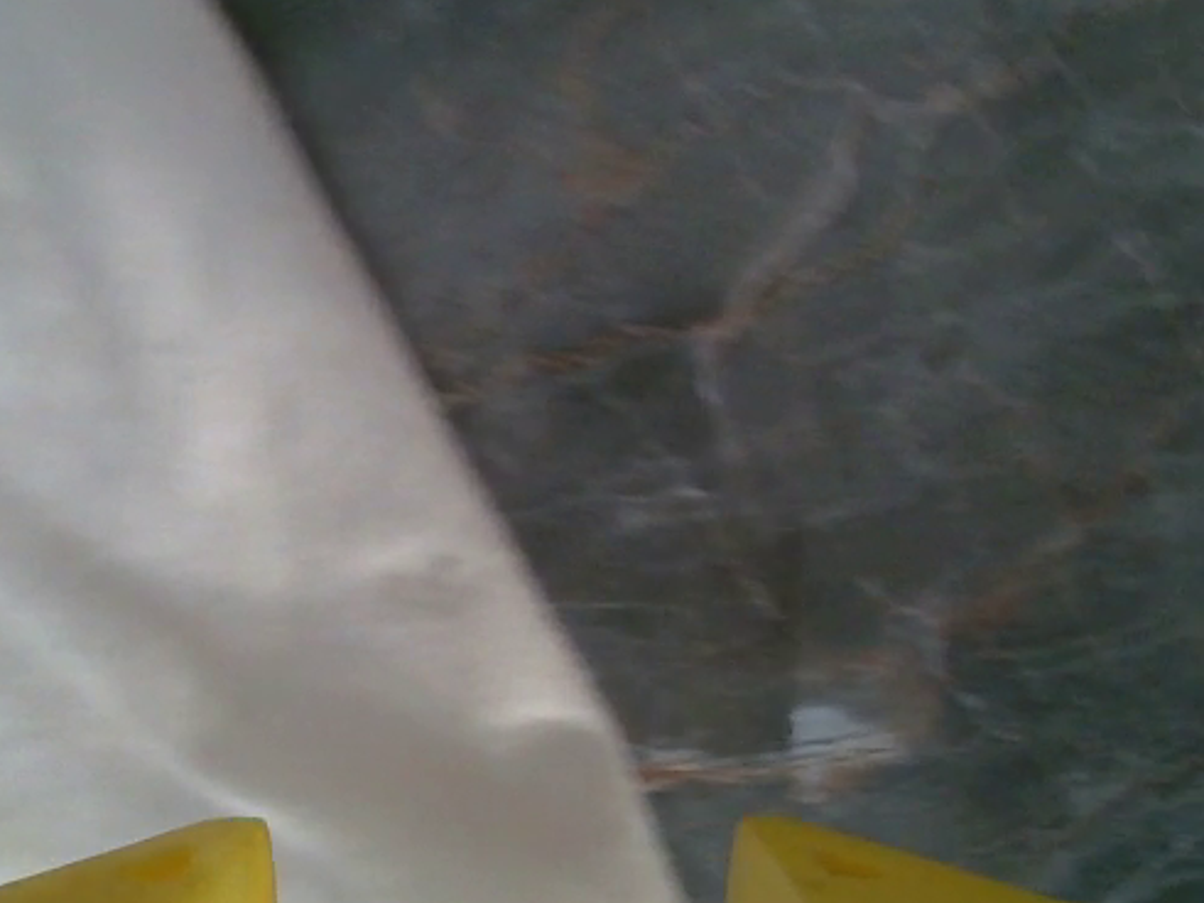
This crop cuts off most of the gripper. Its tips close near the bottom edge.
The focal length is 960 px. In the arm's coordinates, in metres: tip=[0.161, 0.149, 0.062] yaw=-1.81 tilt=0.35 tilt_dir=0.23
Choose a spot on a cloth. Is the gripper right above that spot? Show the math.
Cloth: pixel (25, 411)
Going straight down, the gripper lands at: (554, 692)
Error right in the image ≈ -0.081 m
Error up in the image ≈ 0.041 m
Image right, in the arm's axes = (cos(yaw), sin(yaw)) = (cos(-1.81), sin(-1.81)) = (-0.237, -0.972)
Image up, in the arm's axes = (-sin(yaw), cos(yaw)) = (0.972, -0.237)
Move = error right * image right + error up * image up = -0.081 * (-0.237, -0.972) + 0.041 * (0.972, -0.237) = (0.059, 0.069) m
Goal = tip + move = (0.161, 0.149) + (0.059, 0.069) = (0.220, 0.218) m
Length of the move = sqrt(0.059^2 + 0.069^2) = 0.091 m
Lined up (within 0.02 m)? 0.091 >= 0.02, so no
